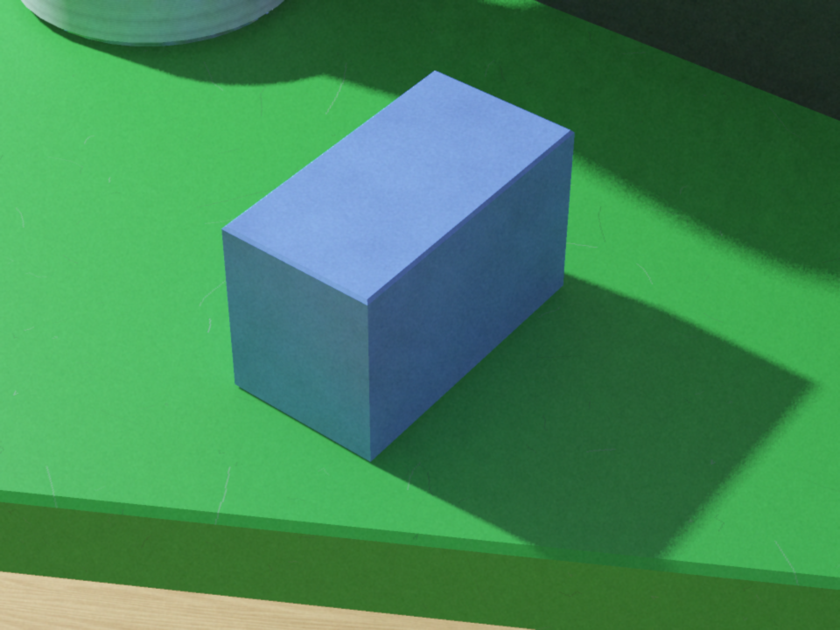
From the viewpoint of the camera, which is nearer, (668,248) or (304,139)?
(668,248)

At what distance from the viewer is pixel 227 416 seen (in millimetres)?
457

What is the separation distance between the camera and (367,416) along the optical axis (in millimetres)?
435

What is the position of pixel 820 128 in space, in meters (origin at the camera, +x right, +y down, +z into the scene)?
(0.119, -0.055, 0.548)

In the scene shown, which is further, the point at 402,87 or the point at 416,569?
the point at 402,87

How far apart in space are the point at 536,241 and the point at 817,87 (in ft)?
0.424

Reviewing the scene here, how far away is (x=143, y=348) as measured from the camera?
1.560 feet

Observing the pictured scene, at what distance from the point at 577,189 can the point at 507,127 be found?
2.78 inches

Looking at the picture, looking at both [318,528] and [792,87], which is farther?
[792,87]

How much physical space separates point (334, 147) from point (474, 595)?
0.373 ft

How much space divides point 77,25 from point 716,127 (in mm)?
199

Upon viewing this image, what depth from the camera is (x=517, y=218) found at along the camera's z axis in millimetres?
454

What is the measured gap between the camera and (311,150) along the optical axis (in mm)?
539

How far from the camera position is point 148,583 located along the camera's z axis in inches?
17.77

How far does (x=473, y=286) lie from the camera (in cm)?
45.0

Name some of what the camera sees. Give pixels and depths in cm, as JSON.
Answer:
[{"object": "block", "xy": [397, 261], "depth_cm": 42.1}]

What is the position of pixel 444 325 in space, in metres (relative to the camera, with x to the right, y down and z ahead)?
(0.006, 0.002, 0.446)

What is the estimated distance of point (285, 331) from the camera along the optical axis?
1.435ft
